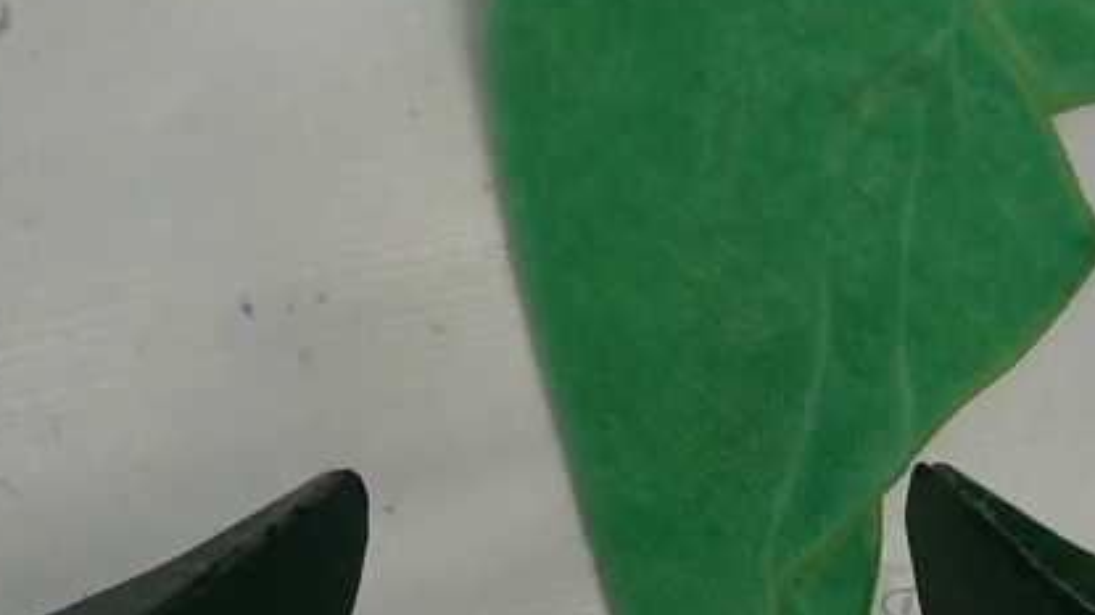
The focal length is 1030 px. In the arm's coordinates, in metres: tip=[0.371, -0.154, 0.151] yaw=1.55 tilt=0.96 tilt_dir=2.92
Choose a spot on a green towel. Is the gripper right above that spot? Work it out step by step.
Green towel: at (792, 27)
Spot straight below the gripper: (517, 443)
Offset right in the image ~ 0.076 m
Offset up in the image ~ 0.119 m
Image right, in the arm's axes = (cos(yaw), sin(yaw)) = (cos(1.55), sin(1.55)) = (0.021, 1.000)
Image up, in the arm's axes = (-sin(yaw), cos(yaw)) = (-1.000, 0.021)
Move = offset right * image right + offset up * image up = 0.076 * (0.021, 1.000) + 0.119 * (-1.000, 0.021) = (-0.117, 0.078) m
Goal = tip + move = (0.371, -0.154) + (-0.117, 0.078) = (0.254, -0.076) m
Distance to move = sqrt((-0.117)**2 + 0.078**2) = 0.141 m
Lined up (within 0.02 m)? 0.141 >= 0.02, so no
